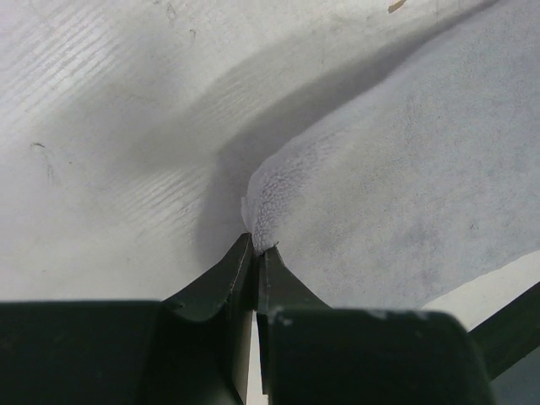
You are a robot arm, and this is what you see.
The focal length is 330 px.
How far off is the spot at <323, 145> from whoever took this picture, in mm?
Maybe 201 millimetres.
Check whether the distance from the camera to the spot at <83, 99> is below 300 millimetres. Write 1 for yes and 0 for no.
1
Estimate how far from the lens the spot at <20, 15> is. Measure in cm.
Maybe 13.7 centimetres.
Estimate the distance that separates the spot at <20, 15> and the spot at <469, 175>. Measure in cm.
About 28.5 centimetres apart.
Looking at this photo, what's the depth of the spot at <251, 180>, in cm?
It's about 19.9 centimetres away.
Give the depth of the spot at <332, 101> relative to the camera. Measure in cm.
19.6 centimetres from the camera.
